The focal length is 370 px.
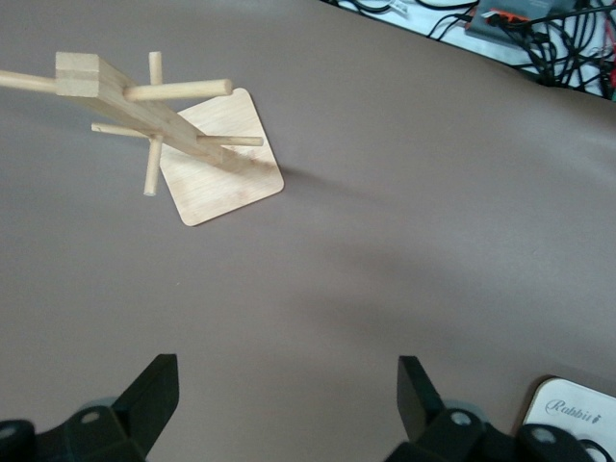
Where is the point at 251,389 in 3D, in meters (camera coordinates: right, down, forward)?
(-0.092, 0.239, 0.576)

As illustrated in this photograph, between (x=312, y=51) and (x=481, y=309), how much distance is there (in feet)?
1.527

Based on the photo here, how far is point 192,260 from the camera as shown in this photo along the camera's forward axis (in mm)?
563

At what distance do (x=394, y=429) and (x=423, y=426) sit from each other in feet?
1.763

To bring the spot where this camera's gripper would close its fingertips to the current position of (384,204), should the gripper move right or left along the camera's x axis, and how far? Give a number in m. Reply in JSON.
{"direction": "right", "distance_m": 0.120}

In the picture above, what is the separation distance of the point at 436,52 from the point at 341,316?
16.47 inches

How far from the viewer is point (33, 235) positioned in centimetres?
55.8

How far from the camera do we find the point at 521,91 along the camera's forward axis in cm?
55.2

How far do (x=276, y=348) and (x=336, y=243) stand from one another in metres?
0.187

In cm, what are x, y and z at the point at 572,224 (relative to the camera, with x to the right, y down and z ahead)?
(39.9, -1.6, 56.5)

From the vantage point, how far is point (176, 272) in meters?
0.564

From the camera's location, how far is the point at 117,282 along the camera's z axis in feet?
1.849

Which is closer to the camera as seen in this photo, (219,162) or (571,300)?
(219,162)

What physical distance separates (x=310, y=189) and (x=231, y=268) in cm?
16.8

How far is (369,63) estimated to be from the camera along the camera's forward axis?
0.547 m

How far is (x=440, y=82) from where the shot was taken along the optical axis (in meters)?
0.550

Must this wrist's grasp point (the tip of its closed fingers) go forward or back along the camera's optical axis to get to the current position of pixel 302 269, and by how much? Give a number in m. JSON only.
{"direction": "forward", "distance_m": 0.401}

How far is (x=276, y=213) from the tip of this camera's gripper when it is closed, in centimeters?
40.9

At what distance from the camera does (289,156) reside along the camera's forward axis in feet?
1.820

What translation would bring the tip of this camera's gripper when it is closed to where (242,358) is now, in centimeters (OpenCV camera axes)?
(-9.6, 12.8, 40.9)

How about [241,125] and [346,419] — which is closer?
[241,125]

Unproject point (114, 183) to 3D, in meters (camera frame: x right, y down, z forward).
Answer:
(-0.295, -0.077, 0.555)

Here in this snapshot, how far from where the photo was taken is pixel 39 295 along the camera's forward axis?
22.17 inches

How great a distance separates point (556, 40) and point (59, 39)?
0.727m

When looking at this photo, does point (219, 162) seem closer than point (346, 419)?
Yes
